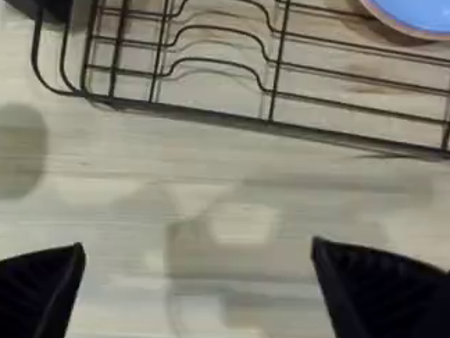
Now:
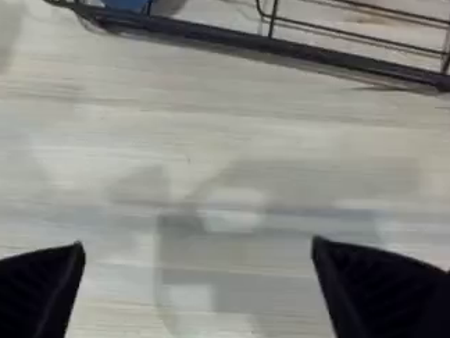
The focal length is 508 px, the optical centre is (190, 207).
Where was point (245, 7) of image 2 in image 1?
[247, 81]
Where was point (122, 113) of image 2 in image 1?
[129, 186]
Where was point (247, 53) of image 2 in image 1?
[251, 126]
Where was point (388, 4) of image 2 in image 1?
[387, 75]
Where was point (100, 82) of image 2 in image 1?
[107, 157]
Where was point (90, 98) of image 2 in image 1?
[97, 172]
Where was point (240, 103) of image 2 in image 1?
[245, 174]
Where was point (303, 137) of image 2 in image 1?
[308, 205]
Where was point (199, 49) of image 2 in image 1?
[202, 122]
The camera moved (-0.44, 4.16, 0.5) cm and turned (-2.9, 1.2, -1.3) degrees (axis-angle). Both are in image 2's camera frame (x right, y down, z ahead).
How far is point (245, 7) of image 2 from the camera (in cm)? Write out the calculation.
Same point in image 1: (247, 81)
Lens distortion: small
Corrected for the turn = (247, 81) rotated by (2.9, -1.2, 1.3) degrees = (240, 55)
Disparity in y = 55 − 7 = 48 px
Pixels from centre = 55 − 207 = -152 px
Depth = (focal length × move down − pixels from centre × move ahead) / disparity = (508 × 4.16 − (-152) × 0.5) / 48 = (2113.28 − (-76)) / 48 = 2189.28 / 48 = 45.6 cm
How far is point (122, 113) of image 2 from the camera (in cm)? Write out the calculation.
Same point in image 1: (129, 186)
Lens distortion: small
Corrected for the turn = (129, 186) rotated by (2.9, -1.2, 1.3) degrees = (119, 159)
Disparity in y = 159 − 113 = 46 px
Pixels from centre = 159 − 207 = -48 px
Depth = (focal length × move down − pixels from centre × move ahead) / disparity = (508 × 4.16 − (-48) × 0.5) / 46 = (2113.28 − (-24)) / 46 = 2137.28 / 46 = 46.5 cm
